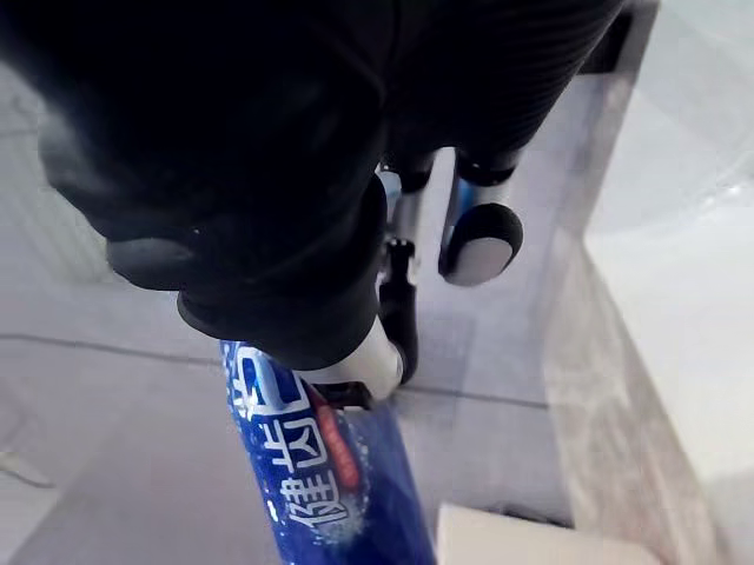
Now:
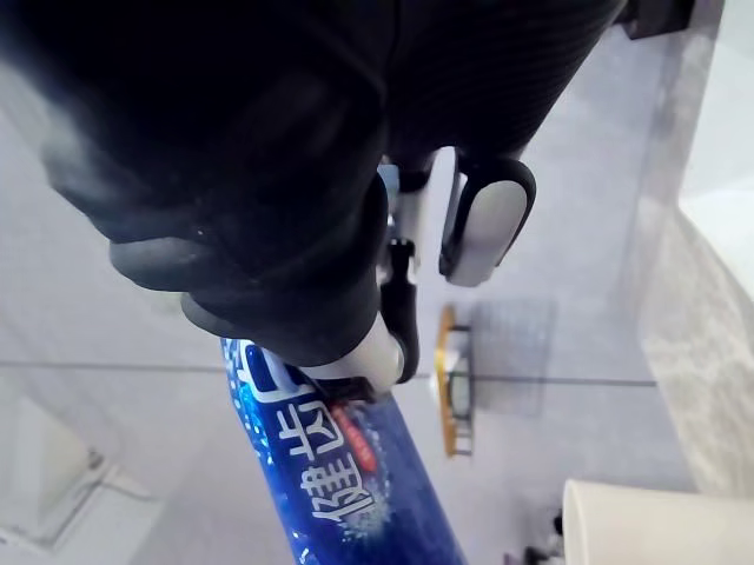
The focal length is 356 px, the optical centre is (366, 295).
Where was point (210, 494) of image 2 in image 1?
[110, 488]
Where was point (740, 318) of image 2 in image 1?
[622, 356]
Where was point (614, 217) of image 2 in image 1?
[534, 244]
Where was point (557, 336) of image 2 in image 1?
[476, 352]
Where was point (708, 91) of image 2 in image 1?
[622, 134]
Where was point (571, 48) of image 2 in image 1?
on the gripper
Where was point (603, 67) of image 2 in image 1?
hidden
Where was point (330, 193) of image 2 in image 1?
on the gripper
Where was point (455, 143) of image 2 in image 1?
on the gripper
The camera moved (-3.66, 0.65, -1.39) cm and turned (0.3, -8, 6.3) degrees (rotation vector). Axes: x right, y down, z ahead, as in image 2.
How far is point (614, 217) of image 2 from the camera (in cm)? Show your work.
Same point in image 1: (534, 244)
Lens distortion: small
With the camera's turn undone = (534, 244) rotated by (-0.3, 8, -6.3) degrees = (592, 219)
Shift in x = 592 - 614 = -22 px
Pixels from centre = 592 - 366 = 226 px
Depth = (focal length * move right - pixels from centre * move ahead) / shift = (356 * (-3.66) - 226 * (-1.39)) / (-22) = (-1302.96 - (-314.14)) / (-22) = -988.82 / (-22) = 44.9 cm
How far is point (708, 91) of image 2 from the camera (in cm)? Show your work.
Same point in image 1: (622, 134)
Lens distortion: too large to triangulate
Estimated depth: about 26.2 cm
